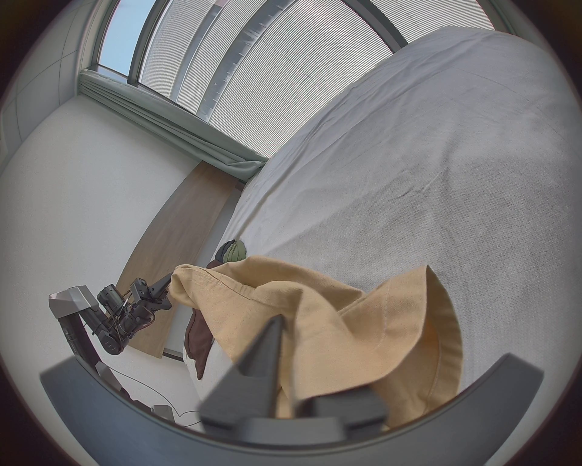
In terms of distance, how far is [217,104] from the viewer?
923 millimetres

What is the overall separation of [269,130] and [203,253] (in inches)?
41.31

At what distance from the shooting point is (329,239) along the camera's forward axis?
241mm

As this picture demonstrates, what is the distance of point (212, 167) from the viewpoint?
1276mm

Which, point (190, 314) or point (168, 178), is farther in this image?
point (168, 178)

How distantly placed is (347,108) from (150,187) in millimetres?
1354

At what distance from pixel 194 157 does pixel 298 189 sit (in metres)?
1.335

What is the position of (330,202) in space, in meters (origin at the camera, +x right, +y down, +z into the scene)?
(0.074, -0.058, 0.285)

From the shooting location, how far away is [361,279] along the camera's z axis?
16.9 centimetres

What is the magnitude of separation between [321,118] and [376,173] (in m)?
0.658

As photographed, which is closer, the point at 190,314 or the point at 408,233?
the point at 408,233

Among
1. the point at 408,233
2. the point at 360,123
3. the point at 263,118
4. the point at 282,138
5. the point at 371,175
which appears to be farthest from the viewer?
the point at 282,138

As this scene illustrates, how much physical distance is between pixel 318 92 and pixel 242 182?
0.996 metres

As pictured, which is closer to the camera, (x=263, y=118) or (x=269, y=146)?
(x=263, y=118)

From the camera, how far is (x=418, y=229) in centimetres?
13.7

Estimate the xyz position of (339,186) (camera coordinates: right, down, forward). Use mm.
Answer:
(94, -89, 285)

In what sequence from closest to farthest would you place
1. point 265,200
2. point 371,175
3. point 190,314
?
point 371,175 < point 265,200 < point 190,314

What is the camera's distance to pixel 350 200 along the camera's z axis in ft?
0.795

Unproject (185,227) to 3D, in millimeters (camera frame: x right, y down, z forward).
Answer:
(-732, -42, 967)

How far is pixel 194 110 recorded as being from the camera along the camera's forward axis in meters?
0.955

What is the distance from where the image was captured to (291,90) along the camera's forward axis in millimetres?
844

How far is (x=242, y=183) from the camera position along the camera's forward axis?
1434 mm

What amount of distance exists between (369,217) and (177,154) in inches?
64.17
